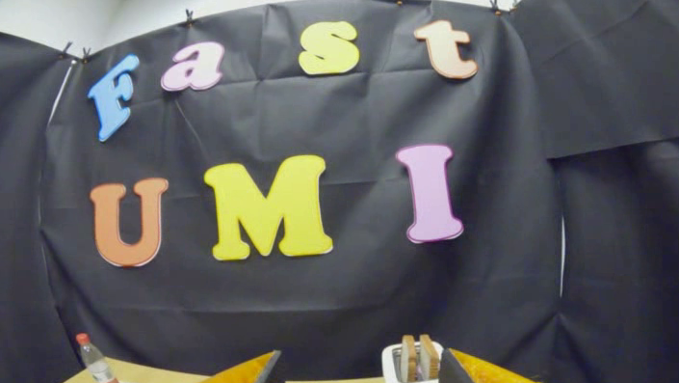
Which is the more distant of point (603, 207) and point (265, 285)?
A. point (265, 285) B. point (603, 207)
A
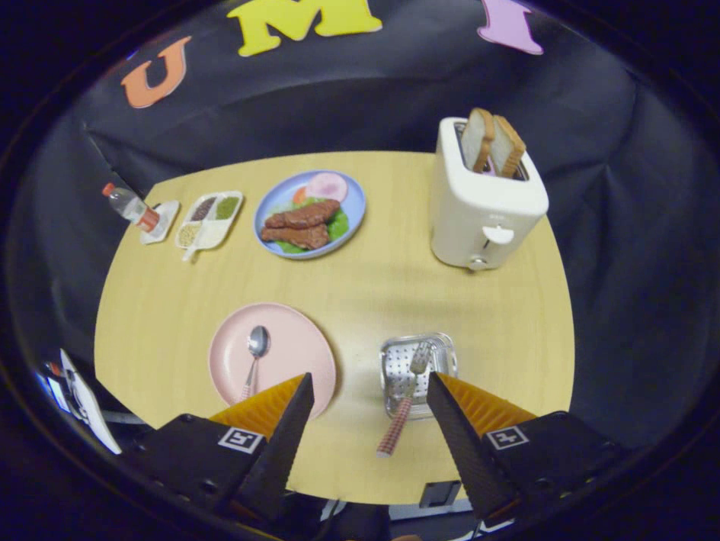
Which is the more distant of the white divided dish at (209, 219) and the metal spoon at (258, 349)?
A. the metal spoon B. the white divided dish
B
